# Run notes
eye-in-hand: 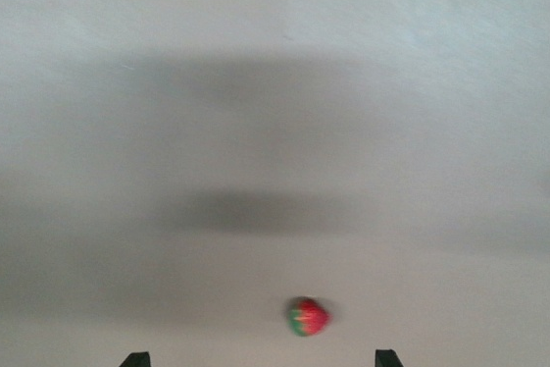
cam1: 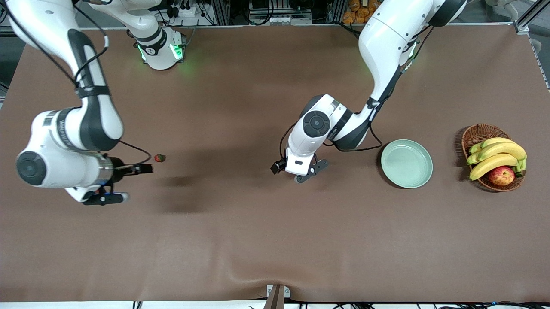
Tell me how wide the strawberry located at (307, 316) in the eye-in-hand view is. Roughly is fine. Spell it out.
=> four centimetres
